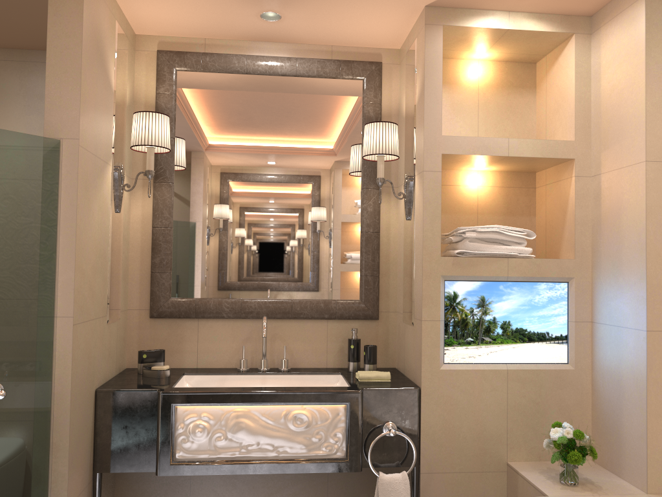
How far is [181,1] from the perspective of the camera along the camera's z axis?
2.49 metres

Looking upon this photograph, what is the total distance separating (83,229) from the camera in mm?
2111

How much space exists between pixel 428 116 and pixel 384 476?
1514 mm

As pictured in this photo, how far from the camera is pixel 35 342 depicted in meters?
4.24

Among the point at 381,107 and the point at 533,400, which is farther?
the point at 381,107

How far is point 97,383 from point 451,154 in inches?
69.4

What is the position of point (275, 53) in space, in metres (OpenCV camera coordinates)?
(-0.28, -0.99, 2.91)

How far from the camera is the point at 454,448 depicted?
2.43m

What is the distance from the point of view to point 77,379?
2.09m

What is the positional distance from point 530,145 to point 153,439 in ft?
6.61

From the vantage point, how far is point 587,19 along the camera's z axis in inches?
101

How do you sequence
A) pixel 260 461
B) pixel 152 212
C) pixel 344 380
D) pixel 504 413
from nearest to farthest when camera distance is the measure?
1. pixel 260 461
2. pixel 504 413
3. pixel 344 380
4. pixel 152 212

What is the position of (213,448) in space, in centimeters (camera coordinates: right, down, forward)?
(-47, 81, 231)

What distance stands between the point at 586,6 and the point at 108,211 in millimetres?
2229

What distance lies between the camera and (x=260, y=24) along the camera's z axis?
270cm

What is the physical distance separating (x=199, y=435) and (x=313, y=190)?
1272 mm

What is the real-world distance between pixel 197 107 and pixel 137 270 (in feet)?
2.81

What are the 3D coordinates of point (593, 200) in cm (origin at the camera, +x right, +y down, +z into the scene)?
(115, -21, 252)

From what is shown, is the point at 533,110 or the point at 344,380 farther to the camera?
the point at 533,110

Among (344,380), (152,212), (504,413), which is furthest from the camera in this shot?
(152,212)

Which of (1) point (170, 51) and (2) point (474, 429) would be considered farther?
(1) point (170, 51)

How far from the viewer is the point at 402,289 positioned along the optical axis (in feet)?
9.24

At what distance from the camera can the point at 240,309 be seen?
2.81 m
